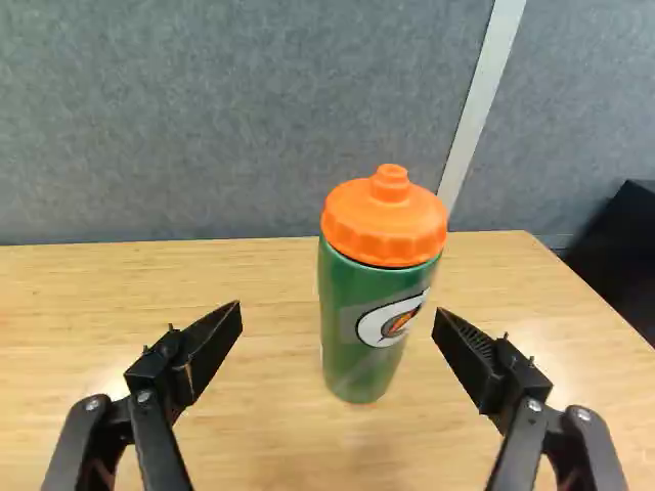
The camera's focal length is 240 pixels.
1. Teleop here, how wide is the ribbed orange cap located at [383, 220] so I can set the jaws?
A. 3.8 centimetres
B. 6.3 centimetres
B. 6.3 centimetres
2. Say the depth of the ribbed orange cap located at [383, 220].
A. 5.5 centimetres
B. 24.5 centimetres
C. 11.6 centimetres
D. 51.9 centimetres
C. 11.6 centimetres
